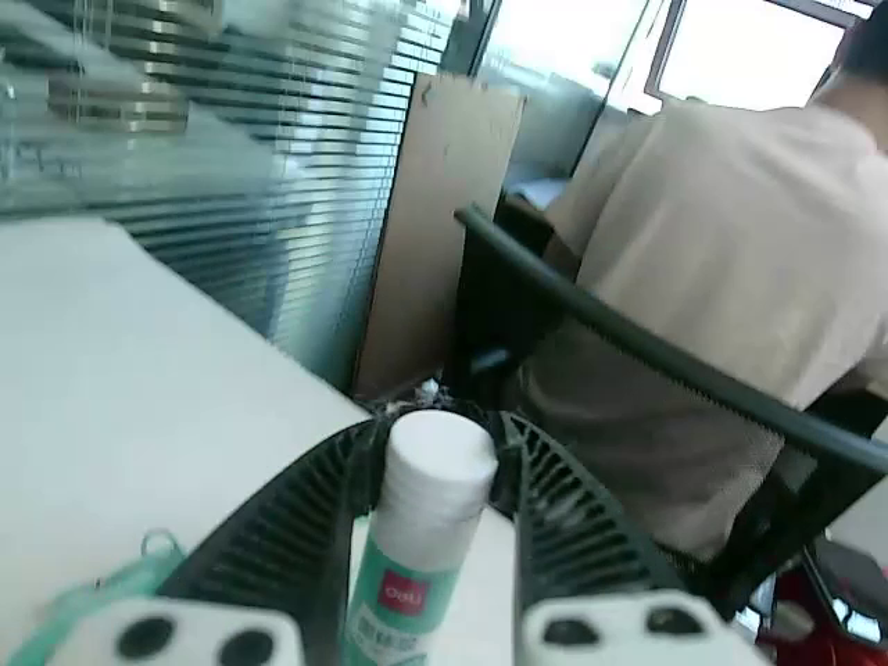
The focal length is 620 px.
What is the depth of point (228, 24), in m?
0.838
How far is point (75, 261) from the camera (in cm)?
68.8
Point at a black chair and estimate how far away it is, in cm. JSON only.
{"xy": [625, 348], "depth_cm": 58.4}
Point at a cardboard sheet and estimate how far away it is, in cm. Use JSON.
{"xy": [437, 236], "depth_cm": 139.8}
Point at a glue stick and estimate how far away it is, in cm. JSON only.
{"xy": [423, 543], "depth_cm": 12.7}
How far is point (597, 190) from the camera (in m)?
0.946
